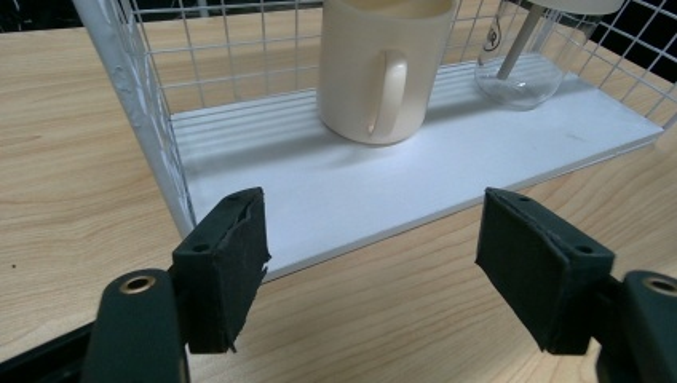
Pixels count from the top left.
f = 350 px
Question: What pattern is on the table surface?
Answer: Light wood grain

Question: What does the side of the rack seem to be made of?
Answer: It seems to be made of metal wire mesh.

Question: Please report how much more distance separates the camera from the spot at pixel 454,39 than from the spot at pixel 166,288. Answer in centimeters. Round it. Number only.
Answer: 36

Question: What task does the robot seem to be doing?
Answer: Reaching toward a mug on a rack

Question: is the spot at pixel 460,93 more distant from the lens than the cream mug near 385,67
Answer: Yes.

